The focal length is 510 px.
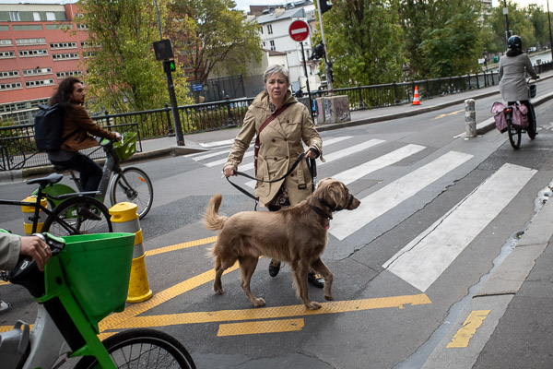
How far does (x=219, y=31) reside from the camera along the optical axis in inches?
2530

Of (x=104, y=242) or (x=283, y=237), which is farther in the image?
(x=283, y=237)

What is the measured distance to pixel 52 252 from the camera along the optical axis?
2.17 meters

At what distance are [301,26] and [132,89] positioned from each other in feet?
47.2

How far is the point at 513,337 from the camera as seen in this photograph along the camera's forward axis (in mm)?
3461

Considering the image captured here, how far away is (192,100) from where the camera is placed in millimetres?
38031

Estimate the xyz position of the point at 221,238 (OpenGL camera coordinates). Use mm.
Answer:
(-485, -477, -4484)

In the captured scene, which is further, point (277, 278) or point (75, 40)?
point (75, 40)

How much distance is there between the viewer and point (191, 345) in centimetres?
400

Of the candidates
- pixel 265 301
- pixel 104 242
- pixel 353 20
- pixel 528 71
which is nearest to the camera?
pixel 104 242

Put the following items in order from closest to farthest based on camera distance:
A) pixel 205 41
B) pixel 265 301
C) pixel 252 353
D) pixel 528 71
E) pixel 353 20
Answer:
pixel 252 353
pixel 265 301
pixel 528 71
pixel 353 20
pixel 205 41

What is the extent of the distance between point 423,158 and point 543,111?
847cm

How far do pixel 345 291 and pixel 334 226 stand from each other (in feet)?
6.91

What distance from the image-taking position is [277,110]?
4.74 metres

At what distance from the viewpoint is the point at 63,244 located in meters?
2.20

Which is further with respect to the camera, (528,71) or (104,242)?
(528,71)

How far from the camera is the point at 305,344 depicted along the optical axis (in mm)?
3857

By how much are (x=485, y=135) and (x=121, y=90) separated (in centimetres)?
2198

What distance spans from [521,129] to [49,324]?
10108 mm

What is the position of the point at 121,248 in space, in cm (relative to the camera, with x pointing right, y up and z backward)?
(-71, -29, -233)

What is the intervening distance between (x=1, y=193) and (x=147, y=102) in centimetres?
1874

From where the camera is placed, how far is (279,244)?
4312 millimetres

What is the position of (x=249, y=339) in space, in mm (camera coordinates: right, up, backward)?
(-215, -1226, -4004)
